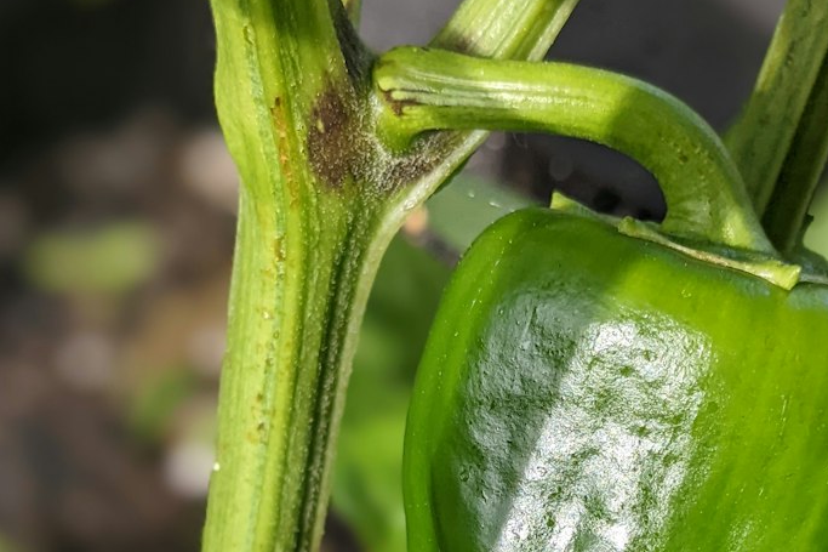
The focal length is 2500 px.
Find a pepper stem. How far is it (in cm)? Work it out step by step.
Position in the image: (578, 117)
Edge pixels: (381, 58), (743, 185)
Size in pixels = sqrt((743 - 381)**2 + (185 - 58)**2) = 384 px
True size ~ 4.8 cm
Distance = focal length * true size / size in pixels = 2500 * 4.8 / 384 = 31.2 cm
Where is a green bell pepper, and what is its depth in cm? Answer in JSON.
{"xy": [652, 476], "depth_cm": 32.0}
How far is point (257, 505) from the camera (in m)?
0.342
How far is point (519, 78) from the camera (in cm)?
31.2
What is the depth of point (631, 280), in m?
0.317
